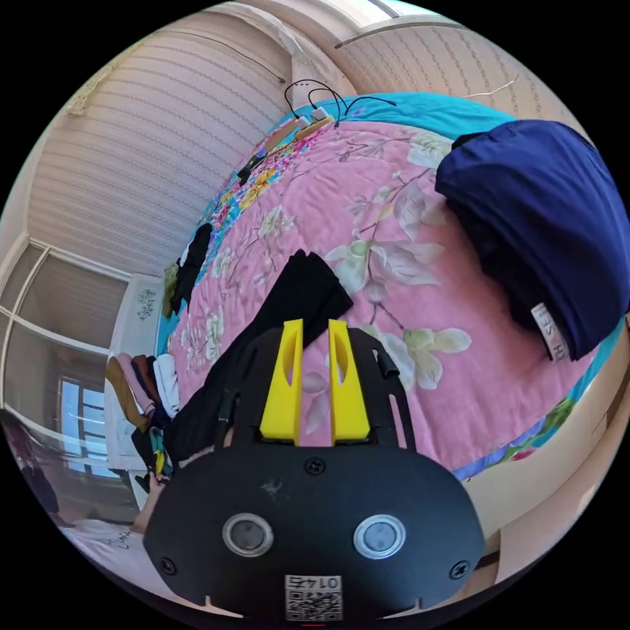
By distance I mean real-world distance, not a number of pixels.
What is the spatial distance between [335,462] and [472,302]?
17.0 centimetres

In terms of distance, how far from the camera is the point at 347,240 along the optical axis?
0.784 ft

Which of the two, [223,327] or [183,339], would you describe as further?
[183,339]

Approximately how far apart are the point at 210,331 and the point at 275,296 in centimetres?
31.3

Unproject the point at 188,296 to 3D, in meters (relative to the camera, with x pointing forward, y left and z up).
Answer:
(0.716, 0.580, 0.115)

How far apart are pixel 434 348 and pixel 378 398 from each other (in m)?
0.110

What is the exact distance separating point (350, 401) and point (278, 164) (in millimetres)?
762

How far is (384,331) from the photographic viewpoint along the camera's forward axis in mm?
183

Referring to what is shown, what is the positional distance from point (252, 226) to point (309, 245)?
26.1 cm

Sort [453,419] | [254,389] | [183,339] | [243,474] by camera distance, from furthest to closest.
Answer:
[183,339], [453,419], [254,389], [243,474]

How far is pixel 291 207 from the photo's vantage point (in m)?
0.346

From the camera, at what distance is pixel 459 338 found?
0.431ft

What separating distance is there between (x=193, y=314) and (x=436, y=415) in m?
0.752

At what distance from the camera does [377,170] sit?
0.235 m

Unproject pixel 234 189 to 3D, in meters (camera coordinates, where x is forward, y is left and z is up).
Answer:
(0.762, 0.429, 0.694)

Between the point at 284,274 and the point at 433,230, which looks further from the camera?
the point at 284,274

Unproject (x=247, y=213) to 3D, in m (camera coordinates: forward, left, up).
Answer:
(0.517, 0.227, 0.354)

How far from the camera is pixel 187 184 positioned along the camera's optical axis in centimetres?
97.5

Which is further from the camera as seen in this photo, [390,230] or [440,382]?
[390,230]

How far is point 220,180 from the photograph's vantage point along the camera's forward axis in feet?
3.500

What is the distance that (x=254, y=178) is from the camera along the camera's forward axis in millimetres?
606

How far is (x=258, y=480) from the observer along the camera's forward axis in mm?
39

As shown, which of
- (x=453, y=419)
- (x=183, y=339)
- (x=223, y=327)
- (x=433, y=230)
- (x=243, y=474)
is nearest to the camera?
(x=243, y=474)
